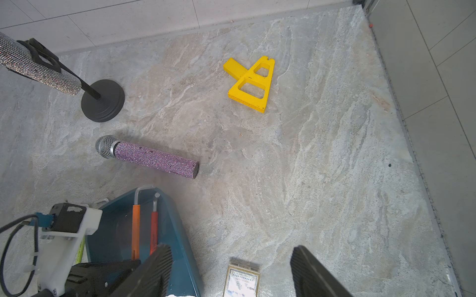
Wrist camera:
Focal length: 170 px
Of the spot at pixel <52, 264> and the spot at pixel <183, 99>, the spot at pixel <52, 264> is higher.
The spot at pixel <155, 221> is 2.2 centimetres above the floor.
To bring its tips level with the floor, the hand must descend 27.4 centimetres.
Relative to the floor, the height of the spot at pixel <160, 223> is 1.6 centimetres.
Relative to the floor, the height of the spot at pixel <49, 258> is 19.1 centimetres.
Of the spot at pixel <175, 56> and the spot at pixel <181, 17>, the spot at pixel <175, 56> is lower.
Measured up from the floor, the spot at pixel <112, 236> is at 2.8 centimetres.
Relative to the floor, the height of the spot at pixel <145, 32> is 2.0 centimetres.
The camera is 37.8 centimetres above the floor.
